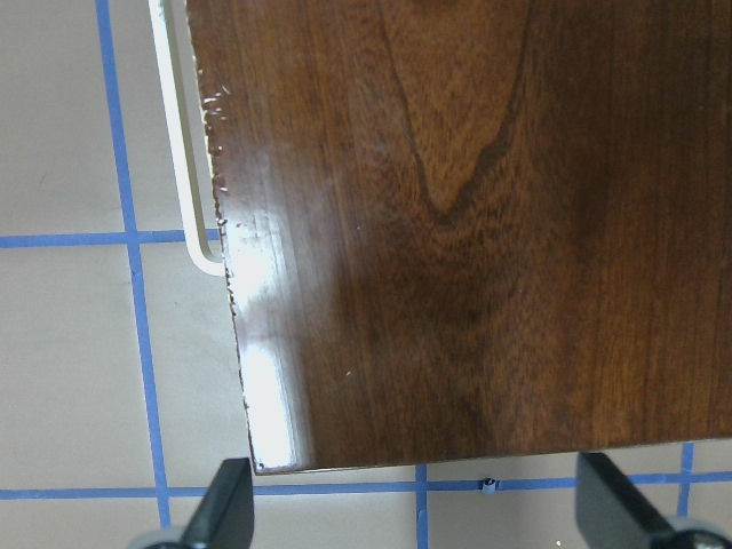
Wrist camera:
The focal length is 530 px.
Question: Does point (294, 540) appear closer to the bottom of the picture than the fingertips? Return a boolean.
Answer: True.

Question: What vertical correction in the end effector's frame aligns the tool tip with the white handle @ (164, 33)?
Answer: 171 mm up.

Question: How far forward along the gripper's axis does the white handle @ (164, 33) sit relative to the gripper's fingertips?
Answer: About 139 mm.

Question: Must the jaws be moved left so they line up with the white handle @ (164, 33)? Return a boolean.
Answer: True

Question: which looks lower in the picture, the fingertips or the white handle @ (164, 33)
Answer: The fingertips.

